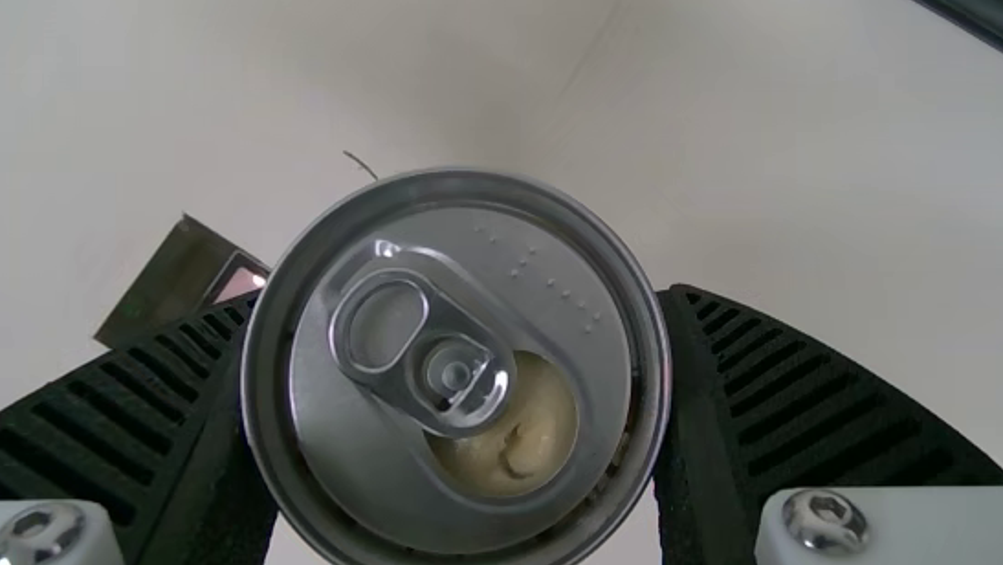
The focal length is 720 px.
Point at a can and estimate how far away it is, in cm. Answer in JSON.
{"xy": [455, 371], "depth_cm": 9.1}
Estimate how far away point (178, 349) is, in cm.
9.7
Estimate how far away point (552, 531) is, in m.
0.091
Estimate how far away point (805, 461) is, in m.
0.078
